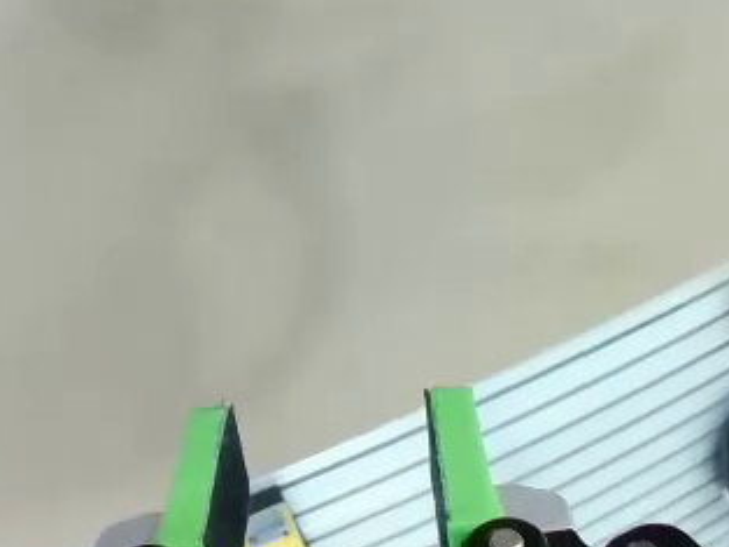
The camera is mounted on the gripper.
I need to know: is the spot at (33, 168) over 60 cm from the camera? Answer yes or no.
No.
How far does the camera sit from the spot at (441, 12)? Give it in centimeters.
The camera is 35 cm from the spot at (441, 12).
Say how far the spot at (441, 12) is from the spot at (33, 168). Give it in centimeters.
Close to 19 cm.
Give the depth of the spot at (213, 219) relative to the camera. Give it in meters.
The spot at (213, 219) sits about 0.36 m away.
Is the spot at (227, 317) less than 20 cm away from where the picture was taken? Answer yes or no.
No.
